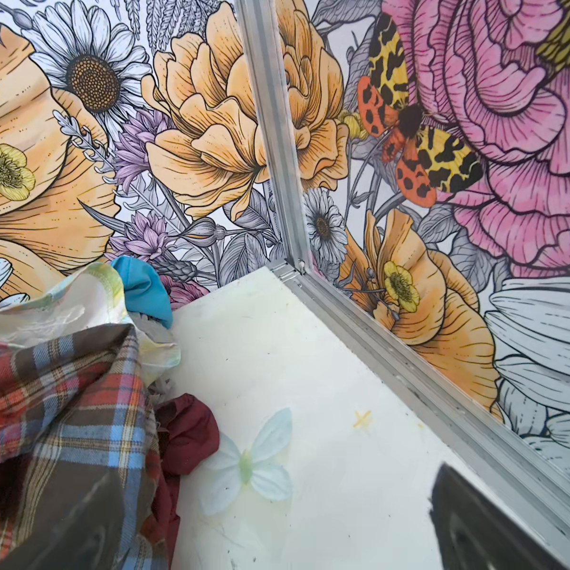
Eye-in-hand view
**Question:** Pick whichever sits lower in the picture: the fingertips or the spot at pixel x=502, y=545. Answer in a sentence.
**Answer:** In the picture, the spot at pixel x=502, y=545 appears lower than the fingertips.

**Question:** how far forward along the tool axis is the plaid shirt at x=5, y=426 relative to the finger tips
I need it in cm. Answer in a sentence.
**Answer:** Along the gripper's pointing direction, the plaid shirt lies ahead of the fingertips by 6.7 centimeters.

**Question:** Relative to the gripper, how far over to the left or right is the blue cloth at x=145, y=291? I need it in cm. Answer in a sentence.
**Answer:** The side-to-side move that centers the gripper on the blue cloth at x=145, y=291 is 16.8 centimeters left.

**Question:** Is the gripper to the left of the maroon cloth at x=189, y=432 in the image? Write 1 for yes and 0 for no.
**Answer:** 0

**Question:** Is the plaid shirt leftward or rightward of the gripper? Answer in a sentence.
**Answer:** To reach the plaid shirt, the hand has to go left.

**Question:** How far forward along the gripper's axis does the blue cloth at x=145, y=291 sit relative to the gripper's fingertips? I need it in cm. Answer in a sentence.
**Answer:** Only counting the approach direction, the blue cloth at x=145, y=291 is forward of the fingertip plane by 31.7 centimeters.

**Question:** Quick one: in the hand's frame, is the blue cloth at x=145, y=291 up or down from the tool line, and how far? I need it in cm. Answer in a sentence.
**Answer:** The up/down move of the end effector in its own frame that lines it up with the blue cloth at x=145, y=291 is 8.9 centimeters down.

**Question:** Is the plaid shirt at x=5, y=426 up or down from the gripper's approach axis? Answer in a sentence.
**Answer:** For pointing at the plaid shirt at x=5, y=426, the required vertical shift in the tool frame is down.

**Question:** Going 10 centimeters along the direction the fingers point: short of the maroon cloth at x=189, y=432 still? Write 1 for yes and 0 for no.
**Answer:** 1

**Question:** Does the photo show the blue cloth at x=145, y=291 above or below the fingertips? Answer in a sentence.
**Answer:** The blue cloth at x=145, y=291 appears above the fingertips in the photo.

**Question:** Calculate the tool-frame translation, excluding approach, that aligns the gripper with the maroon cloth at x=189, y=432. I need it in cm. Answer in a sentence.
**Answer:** The sideways and vertical offset from the gripper's axis to the maroon cloth at x=189, y=432 is 8.8 centimeters left and 17.4 centimeters down.

